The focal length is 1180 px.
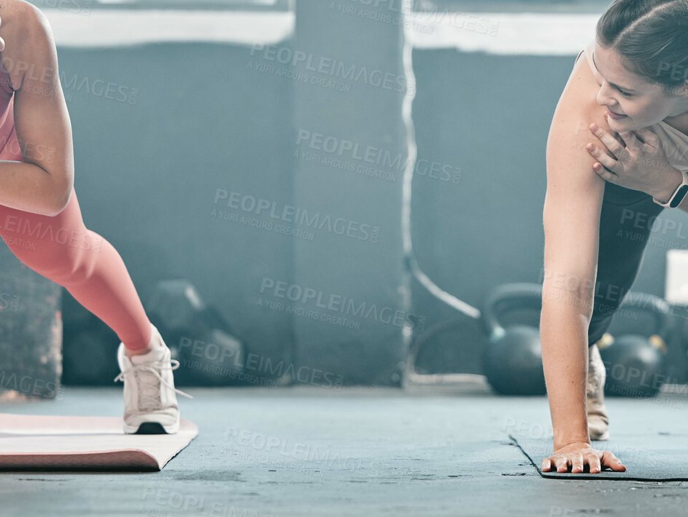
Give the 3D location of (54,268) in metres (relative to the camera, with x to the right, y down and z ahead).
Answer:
(-0.64, 0.02, 2.59)

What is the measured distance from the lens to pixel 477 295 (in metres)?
5.10

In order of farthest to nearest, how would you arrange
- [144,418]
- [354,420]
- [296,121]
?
[296,121] > [354,420] > [144,418]

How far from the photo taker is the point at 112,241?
493 cm

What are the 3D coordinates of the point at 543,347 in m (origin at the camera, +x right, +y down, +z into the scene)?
(0.35, 0.16, 2.12)

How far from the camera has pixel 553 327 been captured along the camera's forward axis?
2.12 meters

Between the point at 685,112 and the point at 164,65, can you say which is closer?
the point at 685,112

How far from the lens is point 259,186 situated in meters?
5.01

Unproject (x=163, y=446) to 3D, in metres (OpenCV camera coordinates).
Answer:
(-0.38, 0.40, 2.50)

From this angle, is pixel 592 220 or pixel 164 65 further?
pixel 164 65

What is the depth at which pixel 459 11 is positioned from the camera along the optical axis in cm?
513

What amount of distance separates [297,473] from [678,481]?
2.26 ft

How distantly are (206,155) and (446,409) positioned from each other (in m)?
1.72

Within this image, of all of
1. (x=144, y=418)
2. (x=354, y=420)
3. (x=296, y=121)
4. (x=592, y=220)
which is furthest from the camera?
(x=296, y=121)

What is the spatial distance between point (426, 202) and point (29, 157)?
9.44 ft

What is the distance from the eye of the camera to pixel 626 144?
219cm

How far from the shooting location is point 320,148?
15.8 ft

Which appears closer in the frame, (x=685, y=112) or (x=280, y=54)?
(x=685, y=112)

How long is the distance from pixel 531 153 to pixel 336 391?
1340 mm

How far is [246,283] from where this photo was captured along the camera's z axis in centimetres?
501

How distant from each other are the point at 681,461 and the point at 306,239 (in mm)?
2581

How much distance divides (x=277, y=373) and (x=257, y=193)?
2.50 feet

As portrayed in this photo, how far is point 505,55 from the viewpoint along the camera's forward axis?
5.09 meters
